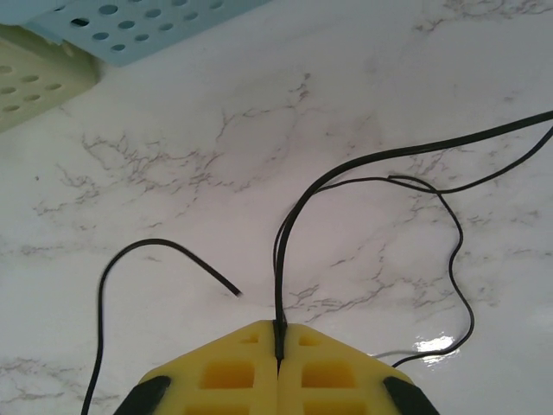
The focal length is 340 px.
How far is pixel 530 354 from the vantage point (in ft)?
0.616

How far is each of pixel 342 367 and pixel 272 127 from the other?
0.154 meters

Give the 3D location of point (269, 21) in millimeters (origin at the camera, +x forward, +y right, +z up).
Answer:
(197, -4, 110)

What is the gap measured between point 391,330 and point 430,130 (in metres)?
0.116

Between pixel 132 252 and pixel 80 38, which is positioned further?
pixel 132 252

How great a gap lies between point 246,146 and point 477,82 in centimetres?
13.3

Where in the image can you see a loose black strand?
[366, 159]

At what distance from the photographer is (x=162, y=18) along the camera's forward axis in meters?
0.170

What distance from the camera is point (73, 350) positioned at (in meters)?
0.222

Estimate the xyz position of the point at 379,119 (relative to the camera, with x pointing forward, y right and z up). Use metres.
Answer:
(0.192, 0.058, 0.051)

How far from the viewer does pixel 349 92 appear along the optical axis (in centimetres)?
19.3

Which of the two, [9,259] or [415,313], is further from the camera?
[9,259]

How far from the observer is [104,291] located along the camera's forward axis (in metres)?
0.218

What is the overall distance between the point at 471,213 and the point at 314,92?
0.366ft

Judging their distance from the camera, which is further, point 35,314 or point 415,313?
point 35,314

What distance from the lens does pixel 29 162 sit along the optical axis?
22.0 centimetres

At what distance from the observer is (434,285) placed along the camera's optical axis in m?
0.192

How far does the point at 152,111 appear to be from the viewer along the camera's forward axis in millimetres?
208
